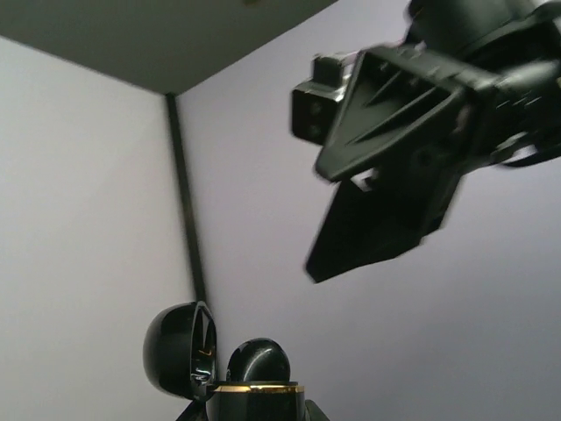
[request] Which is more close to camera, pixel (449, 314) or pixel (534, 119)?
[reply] Pixel (534, 119)
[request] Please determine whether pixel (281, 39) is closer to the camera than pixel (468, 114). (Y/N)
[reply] N
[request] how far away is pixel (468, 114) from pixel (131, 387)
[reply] About 30.4 inches
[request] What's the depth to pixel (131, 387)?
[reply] About 28.8 inches
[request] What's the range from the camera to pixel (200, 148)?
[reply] About 37.5 inches
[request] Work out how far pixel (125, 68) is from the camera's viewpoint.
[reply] About 91.6 inches
